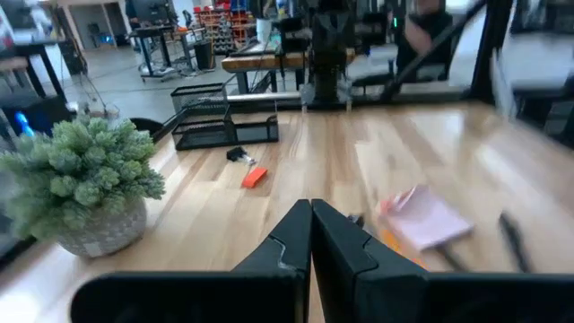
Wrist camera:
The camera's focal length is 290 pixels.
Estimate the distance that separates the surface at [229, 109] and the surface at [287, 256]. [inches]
Best guess: 22.5 inches.
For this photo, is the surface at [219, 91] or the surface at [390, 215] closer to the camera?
The surface at [390, 215] is closest.
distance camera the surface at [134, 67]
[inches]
Around 205.7 inches.
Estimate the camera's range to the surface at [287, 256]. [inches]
Approximately 2.5 inches.
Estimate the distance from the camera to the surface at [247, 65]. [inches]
65.6 inches.
